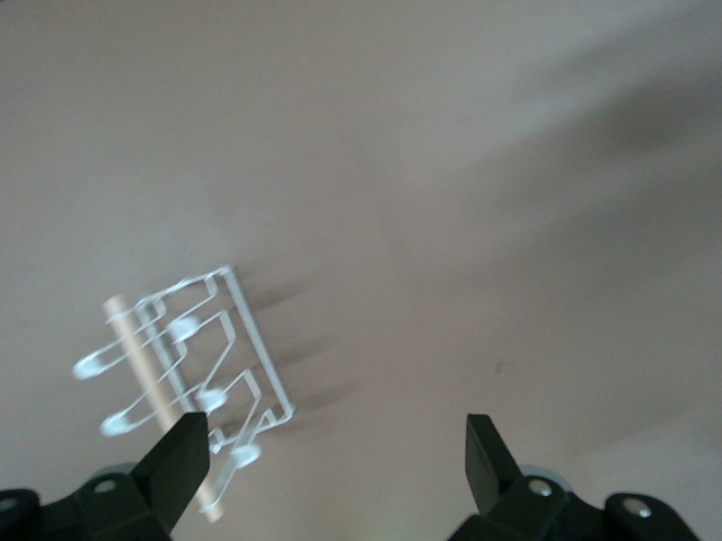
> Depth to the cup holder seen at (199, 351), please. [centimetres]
About 60.2 centimetres
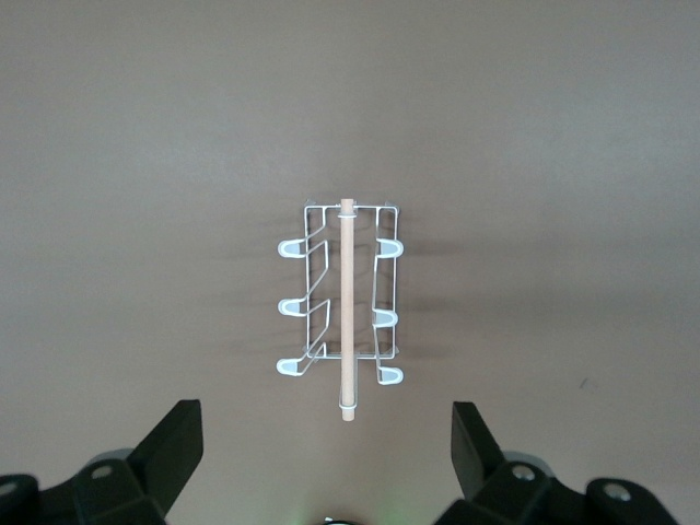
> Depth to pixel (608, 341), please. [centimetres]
About 64.0 centimetres
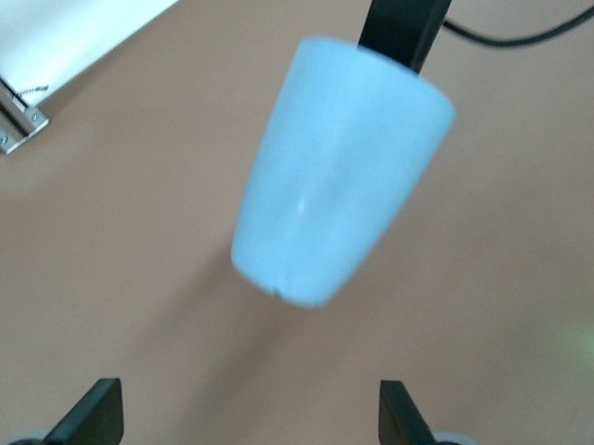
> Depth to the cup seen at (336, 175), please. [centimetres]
About 26.9 centimetres
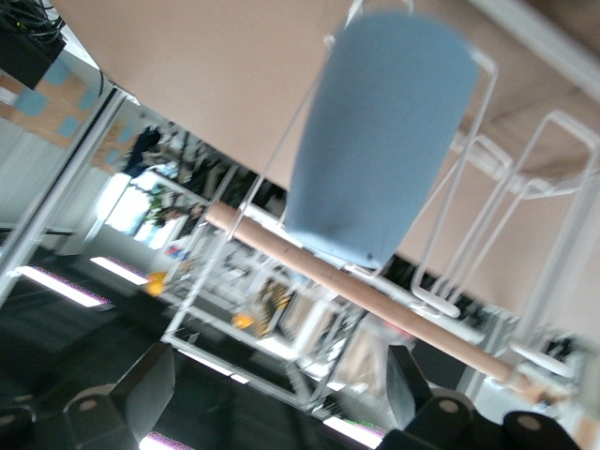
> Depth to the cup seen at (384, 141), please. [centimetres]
About 15.1 centimetres
